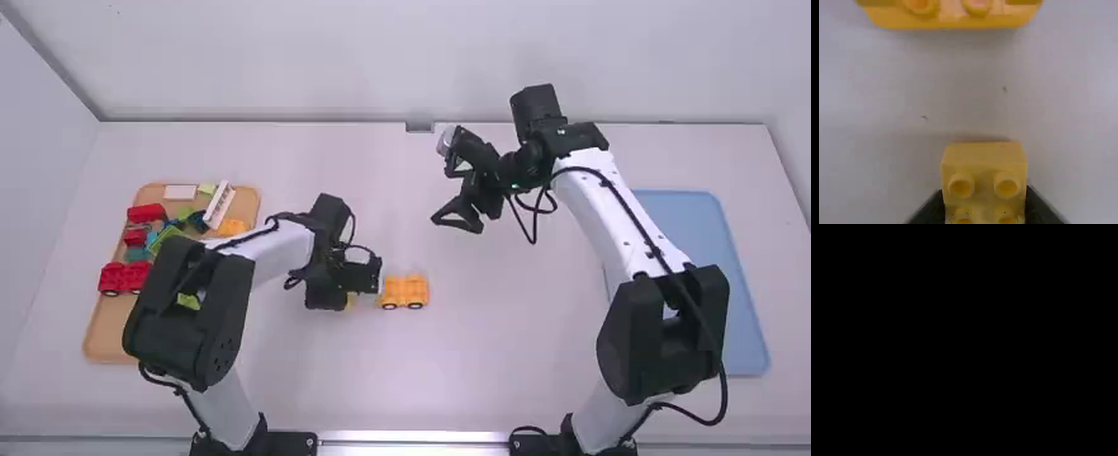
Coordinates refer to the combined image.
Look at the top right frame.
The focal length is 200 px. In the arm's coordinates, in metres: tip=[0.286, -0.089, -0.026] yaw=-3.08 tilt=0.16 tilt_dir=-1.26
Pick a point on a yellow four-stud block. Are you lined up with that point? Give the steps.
Yellow four-stud block: pixel (984, 175)
Where the gripper would land: (984, 198)
Gap right in the picture ≈ 0.000 m
Gap up in the picture ≈ 0.022 m
Picture right, in the arm's axes = (cos(yaw), sin(yaw)) = (cos(-3.08), sin(-3.08)) = (-0.998, -0.062)
Picture up, in the arm's axes = (-sin(yaw), cos(yaw)) = (0.062, -0.998)
Move = gap right × picture right + gap up × picture up = 0.000 × (-0.998, -0.062) + 0.022 × (0.062, -0.998) = (0.001, -0.022) m
Target = tip + move = (0.286, -0.089) + (0.001, -0.022) = (0.287, -0.111) m
Length of the move = √(0.001² + (-0.022)²) = 0.022 m
Lined up (within 0.02 m)? 0.022 ≥ 0.02, so no
